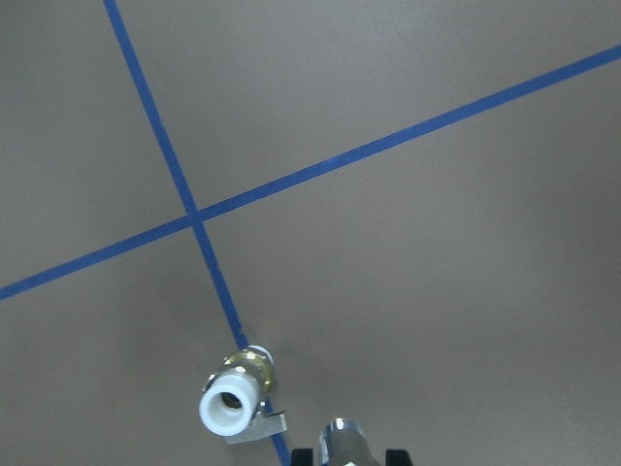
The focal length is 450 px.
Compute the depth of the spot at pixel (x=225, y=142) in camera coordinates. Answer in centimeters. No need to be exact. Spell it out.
thirty-seven centimetres
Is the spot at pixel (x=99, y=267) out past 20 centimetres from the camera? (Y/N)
Y
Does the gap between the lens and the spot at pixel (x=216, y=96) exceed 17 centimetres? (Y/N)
Y
